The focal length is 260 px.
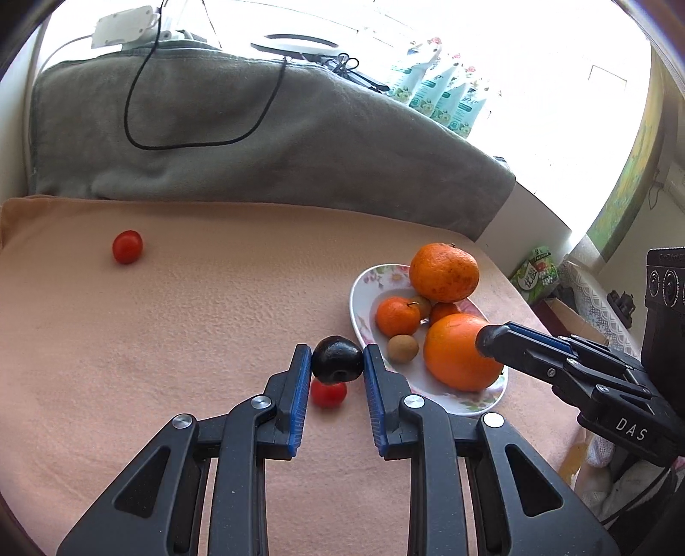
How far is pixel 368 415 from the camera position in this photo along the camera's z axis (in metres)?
0.174

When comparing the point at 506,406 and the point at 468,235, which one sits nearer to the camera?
the point at 506,406

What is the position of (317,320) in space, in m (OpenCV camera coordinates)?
(-0.018, 0.032, 0.230)

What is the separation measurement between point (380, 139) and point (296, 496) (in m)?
0.367

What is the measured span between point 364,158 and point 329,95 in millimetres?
96

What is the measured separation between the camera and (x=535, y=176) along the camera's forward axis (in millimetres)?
1444

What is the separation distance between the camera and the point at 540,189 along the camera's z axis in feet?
4.850

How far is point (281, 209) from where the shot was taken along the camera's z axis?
0.336 m

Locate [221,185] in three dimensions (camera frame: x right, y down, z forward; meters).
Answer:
(-0.133, -0.112, 0.264)

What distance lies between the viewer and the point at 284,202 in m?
0.320

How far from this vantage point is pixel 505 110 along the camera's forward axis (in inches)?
41.93

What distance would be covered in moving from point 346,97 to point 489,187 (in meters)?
0.336

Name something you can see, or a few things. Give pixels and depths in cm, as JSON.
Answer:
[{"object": "small dark purple plum", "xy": [337, 358], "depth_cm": 11.6}, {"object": "red cherry tomato", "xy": [329, 394], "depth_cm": 16.3}, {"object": "floral white ceramic plate", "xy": [358, 300], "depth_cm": 22.7}, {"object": "peach-coloured cloth-covered desk", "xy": [171, 325], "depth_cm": 17.2}]

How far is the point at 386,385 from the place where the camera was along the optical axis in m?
0.089

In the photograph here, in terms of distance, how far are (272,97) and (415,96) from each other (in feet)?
1.281

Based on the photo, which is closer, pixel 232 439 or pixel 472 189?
pixel 232 439

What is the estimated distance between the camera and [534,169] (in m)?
1.417

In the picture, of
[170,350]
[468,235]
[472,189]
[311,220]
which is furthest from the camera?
[468,235]
